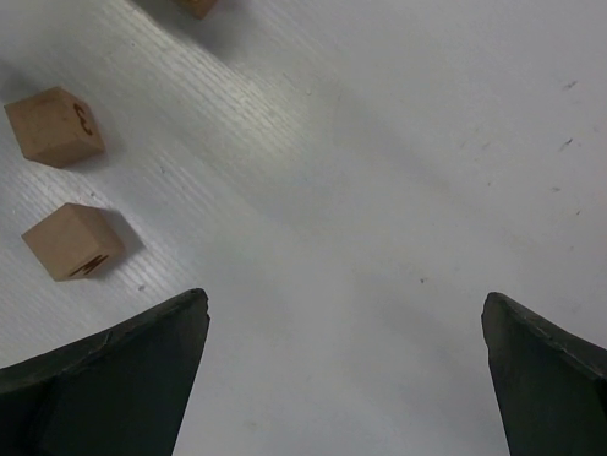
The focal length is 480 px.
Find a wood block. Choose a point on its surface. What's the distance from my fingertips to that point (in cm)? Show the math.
Where the fingertips would meet: at (343, 302), depth ≈ 14.9 cm
Wood block: at (75, 242), depth ≈ 24.3 cm
Ahead = object depth − fingertip depth = 24.3 − 14.9 = 9.4 cm
Right of the fingertips ≈ -14.0 cm
Down from the fingertips ≈ -1.9 cm
Distance = √(ahead² + right² + down²) = √(9.4² + (-14.0)² + (-1.9)²) = 17.0 cm
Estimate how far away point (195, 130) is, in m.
0.28
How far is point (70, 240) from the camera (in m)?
0.24
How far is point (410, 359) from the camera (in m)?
0.28
